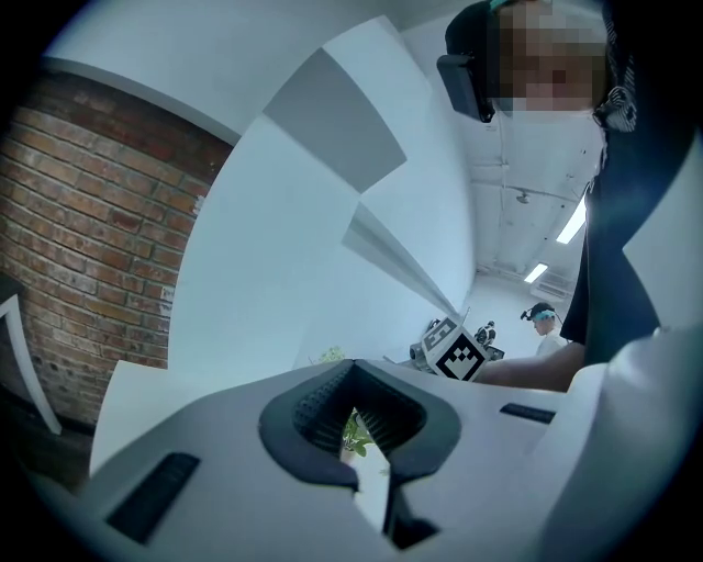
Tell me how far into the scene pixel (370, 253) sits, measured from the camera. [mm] 971 millimetres
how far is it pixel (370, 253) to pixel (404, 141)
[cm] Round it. 64 centimetres
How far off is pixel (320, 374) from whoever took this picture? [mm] 88 millimetres
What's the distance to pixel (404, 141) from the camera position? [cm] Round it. 67 centimetres
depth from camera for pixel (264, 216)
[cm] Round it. 37 centimetres
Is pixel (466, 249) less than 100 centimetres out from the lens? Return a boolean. false
